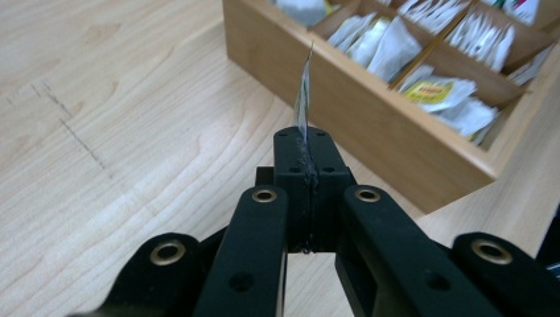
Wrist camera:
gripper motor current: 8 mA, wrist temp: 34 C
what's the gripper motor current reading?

The gripper motor current is 8 mA.

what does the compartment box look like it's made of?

Light-coloured wood

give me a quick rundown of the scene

A black two-finger gripper is closed on a thin, flat item seen edge-on, above a pale wood-grain tabletop. Behind it, at the upper right, is an open box divided into compartments filled with small packets, mostly white with some yellow.

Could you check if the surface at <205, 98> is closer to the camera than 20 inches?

yes

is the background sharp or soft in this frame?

Slightly soft

